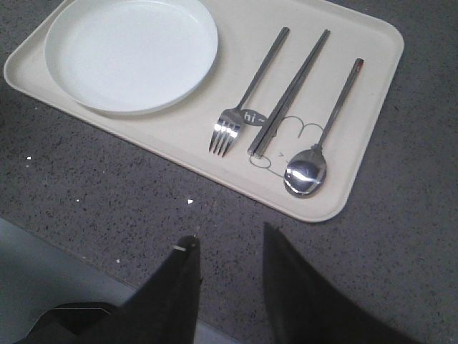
From the wrist camera's view, if the gripper slides left, is it moving away from or toward the spoon located at [304, 175]?

away from

Should a hand pushing the spoon located at [304, 175] toward the gripper rest on its right side, camera's view?

yes

A hand reaching in from which edge of the photo is more likely to knock the round white plate located at [123, 56], left or right?

left

